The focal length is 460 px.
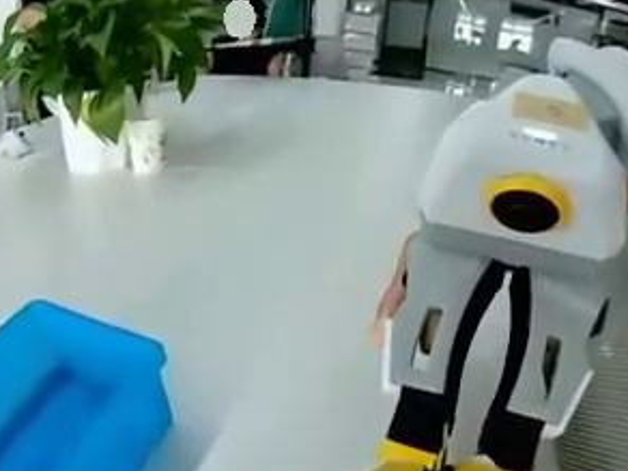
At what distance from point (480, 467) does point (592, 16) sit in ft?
18.72

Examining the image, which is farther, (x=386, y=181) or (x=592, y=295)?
(x=386, y=181)

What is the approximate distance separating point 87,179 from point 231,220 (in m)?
0.30

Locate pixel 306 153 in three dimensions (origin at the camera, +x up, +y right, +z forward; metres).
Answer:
(0.134, -0.015, 0.744)

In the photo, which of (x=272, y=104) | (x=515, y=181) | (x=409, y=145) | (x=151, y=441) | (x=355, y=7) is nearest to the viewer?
(x=515, y=181)

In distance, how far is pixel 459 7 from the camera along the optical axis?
4.53 meters

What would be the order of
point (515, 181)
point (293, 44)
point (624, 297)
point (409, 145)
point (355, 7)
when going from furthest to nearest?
1. point (355, 7)
2. point (293, 44)
3. point (409, 145)
4. point (624, 297)
5. point (515, 181)

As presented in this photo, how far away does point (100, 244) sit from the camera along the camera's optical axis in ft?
1.46

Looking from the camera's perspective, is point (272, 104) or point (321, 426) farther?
point (272, 104)

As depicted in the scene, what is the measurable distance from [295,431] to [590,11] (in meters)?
5.66

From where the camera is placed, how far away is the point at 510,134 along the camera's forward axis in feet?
0.46

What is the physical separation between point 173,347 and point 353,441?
0.482 feet

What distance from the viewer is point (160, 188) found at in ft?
1.94

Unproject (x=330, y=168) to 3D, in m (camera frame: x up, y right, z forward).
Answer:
(0.100, 0.022, 0.681)

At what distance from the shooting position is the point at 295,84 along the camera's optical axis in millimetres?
1566

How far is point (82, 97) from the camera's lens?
0.54m

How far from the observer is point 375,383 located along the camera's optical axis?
278mm

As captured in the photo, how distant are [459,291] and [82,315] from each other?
219 millimetres

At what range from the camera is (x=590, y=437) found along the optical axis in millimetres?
219

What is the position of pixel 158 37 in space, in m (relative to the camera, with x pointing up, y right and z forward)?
(0.260, -0.223, 0.549)

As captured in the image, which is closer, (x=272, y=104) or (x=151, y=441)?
(x=151, y=441)

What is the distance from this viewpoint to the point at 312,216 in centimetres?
51.5

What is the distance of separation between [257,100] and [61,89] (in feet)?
2.50
